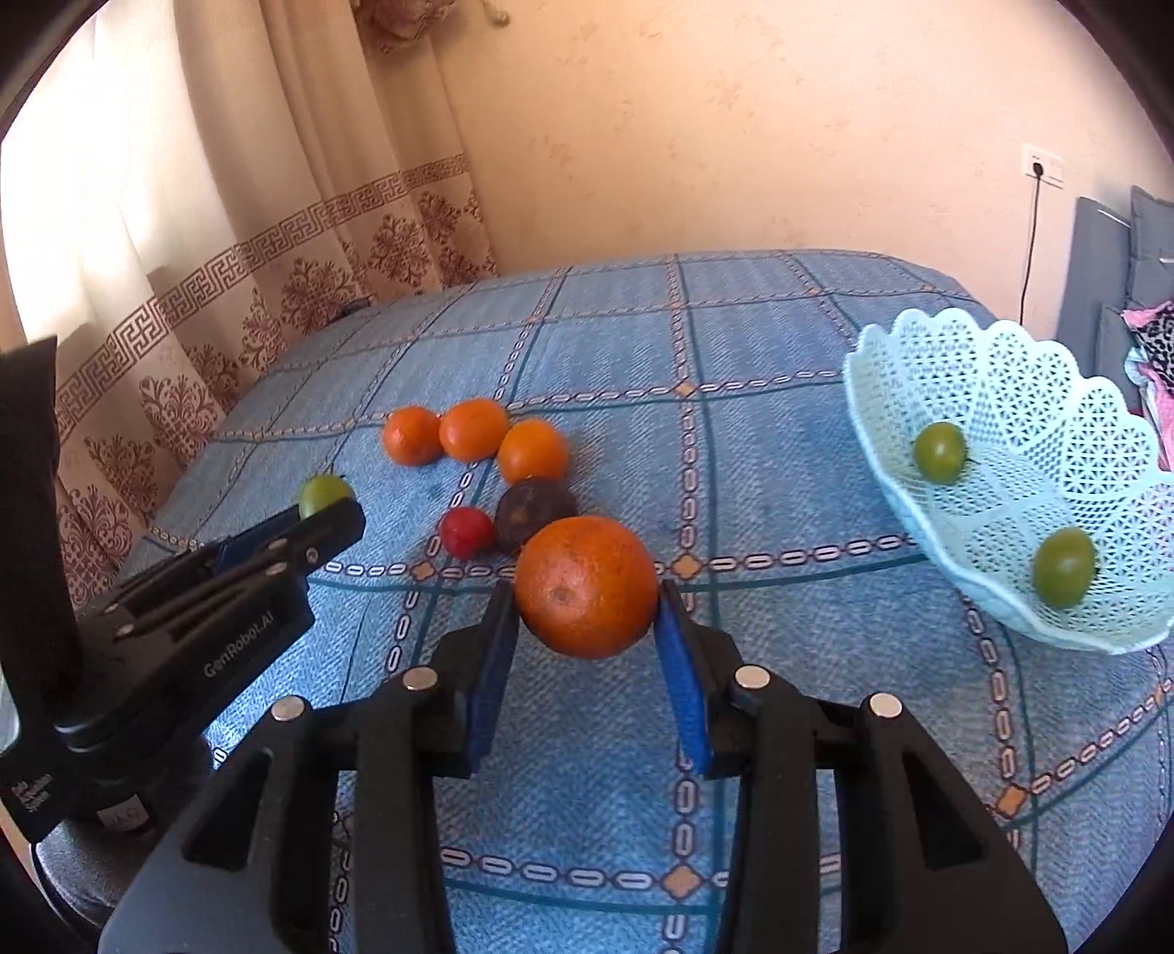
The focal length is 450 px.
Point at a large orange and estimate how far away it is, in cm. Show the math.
Position in the image: (585, 577)
Edges: (514, 587), (657, 587)
Size in the image = 657 - 514 = 143 px
Actual size ≈ 3.6 cm
Distance from the camera = focal length × actual size / size in the image = 450 × 3.6 / 143 = 11.3 cm
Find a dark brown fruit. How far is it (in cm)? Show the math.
Position in the image: (536, 501)
Edges: (496, 532), (564, 487)
Size in the image = √((564 - 496)² + (532 - 487)²) = 82 px
Actual size ≈ 3.7 cm
Distance from the camera = focal length × actual size / size in the image = 450 × 3.7 / 82 = 20.3 cm
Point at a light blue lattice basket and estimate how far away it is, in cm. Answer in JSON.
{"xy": [931, 369], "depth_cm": 19.2}
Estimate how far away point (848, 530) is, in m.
0.18
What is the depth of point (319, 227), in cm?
49.9
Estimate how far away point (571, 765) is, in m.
0.14
